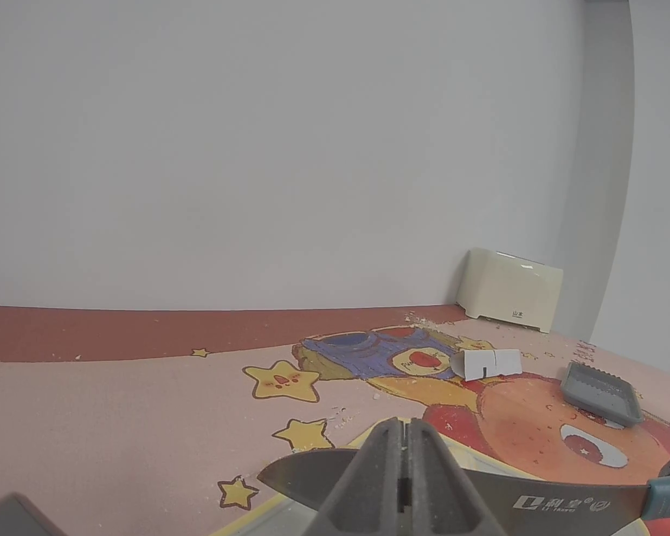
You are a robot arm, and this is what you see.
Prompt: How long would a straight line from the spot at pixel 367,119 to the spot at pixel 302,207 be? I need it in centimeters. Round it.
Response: 16

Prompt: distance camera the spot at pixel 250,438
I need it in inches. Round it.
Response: 6

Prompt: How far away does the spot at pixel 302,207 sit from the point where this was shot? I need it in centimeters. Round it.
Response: 37

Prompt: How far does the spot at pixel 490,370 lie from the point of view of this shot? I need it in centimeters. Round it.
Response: 27

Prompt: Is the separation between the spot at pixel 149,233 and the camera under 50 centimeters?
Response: yes

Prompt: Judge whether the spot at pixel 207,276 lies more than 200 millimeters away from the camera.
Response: yes

